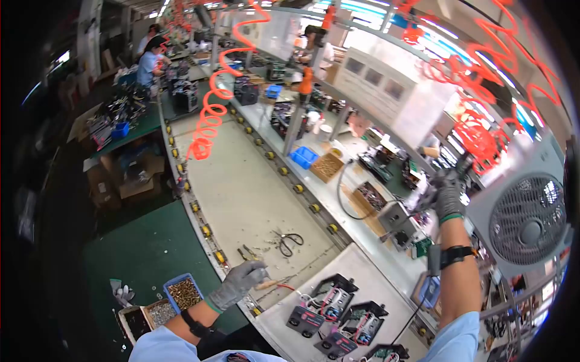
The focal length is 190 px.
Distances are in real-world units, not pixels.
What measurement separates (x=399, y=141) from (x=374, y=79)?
232mm

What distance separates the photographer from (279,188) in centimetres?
105.2

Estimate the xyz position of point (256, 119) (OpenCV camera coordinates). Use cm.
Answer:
(-30.5, -47.2, 132.1)

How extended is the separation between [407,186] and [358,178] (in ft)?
1.57

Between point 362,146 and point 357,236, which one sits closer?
point 357,236

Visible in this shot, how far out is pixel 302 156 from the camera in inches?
43.59

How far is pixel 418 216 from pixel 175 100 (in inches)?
87.34

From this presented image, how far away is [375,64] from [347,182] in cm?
77.4

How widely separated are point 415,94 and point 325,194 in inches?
28.00

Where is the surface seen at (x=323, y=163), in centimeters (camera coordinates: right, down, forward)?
(17.2, -11.2, 115.8)

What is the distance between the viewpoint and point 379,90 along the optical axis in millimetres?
535

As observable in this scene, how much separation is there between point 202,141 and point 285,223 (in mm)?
563

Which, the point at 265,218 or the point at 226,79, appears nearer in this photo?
the point at 265,218

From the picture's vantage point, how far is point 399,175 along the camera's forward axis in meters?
1.33

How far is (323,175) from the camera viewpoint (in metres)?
1.08

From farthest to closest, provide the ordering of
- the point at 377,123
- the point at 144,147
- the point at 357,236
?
1. the point at 144,147
2. the point at 357,236
3. the point at 377,123

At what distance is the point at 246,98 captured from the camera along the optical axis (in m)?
1.33

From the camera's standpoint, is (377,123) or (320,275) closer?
(377,123)

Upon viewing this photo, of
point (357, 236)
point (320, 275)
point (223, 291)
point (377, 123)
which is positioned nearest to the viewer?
point (223, 291)

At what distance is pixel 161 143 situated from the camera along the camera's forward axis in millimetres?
1605

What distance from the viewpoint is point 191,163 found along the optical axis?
1.02m

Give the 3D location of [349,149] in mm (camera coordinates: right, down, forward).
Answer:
(413, -249, 1387)

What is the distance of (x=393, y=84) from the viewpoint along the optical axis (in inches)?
18.95
